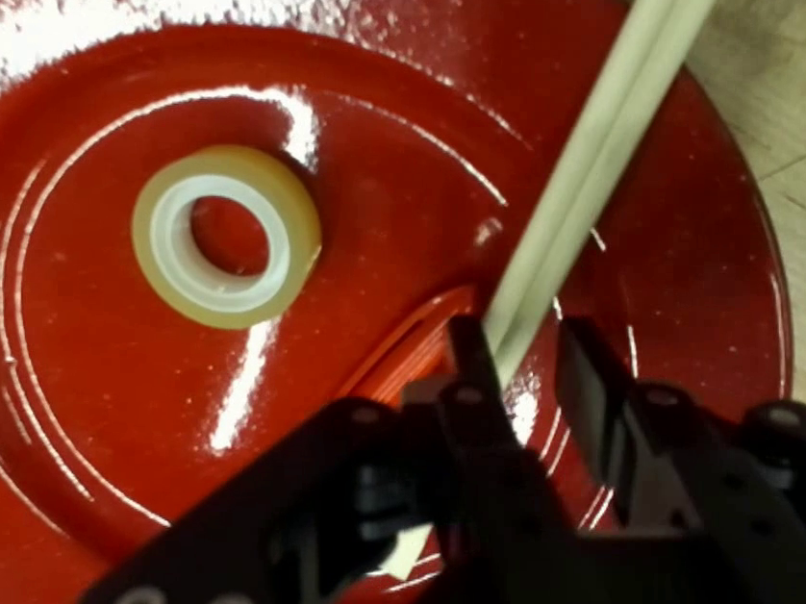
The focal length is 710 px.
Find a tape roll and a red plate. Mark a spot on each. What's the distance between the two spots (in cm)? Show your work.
Tape roll: at (223, 299), depth ≈ 18.1 cm
Red plate: at (35, 65), depth ≈ 16.1 cm
Offset across the image ≈ 6.6 cm
Depth offset = 18.1 − 16.1 = 2.0 cm
Distance = √(offset across the image² + depth offset²) = √(6.6² + 2.0²) = 6.9 cm
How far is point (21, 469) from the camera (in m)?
0.22
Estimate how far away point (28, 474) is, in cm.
22.0
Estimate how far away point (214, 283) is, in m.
0.18
